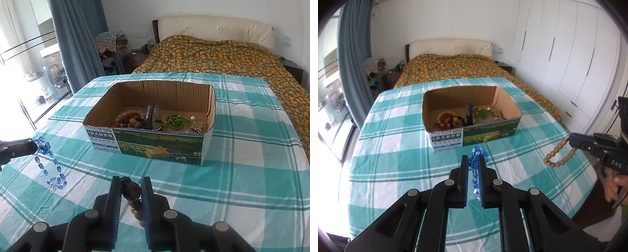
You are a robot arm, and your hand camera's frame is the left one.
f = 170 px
From the lens, the box @ (147, 144) is about 344 millimetres away.
Ranking the surface at (146, 99) and the surface at (135, 36) by depth, the farther comes out as the surface at (135, 36).
Looking through the camera, the surface at (200, 67) is about 1611 millimetres away.
Relative to the camera, the surface at (19, 56) sits at a depth of 2118 millimetres.
The segment joining the surface at (200, 67) and the surface at (33, 37) has a length of 2809 millimetres.
